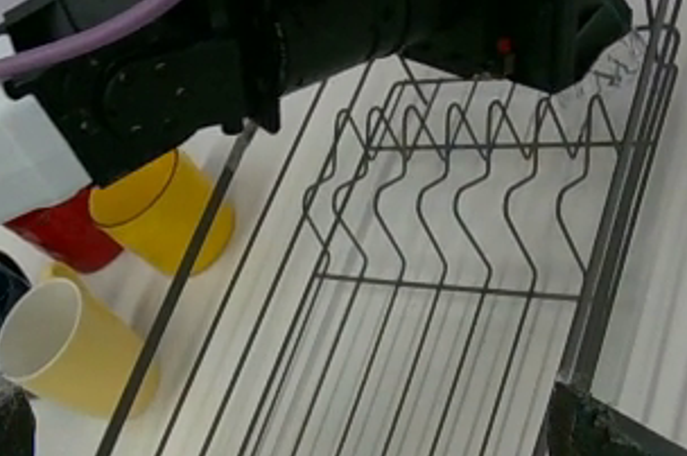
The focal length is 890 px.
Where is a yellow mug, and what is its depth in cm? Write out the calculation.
Position in the image: (64, 346)
Edges: (44, 396), (94, 297)
Span in the image = √((94 - 44)² + (396 - 297)²) = 111 px
Actual span ≈ 7.6 cm
Depth = focal length × actual span / span in the image = 890 × 7.6 / 111 = 60.9 cm
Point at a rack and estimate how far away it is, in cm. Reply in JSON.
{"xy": [340, 454], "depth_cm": 54.8}
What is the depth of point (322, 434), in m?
0.562
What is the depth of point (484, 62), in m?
0.414
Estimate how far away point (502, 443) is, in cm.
49.5
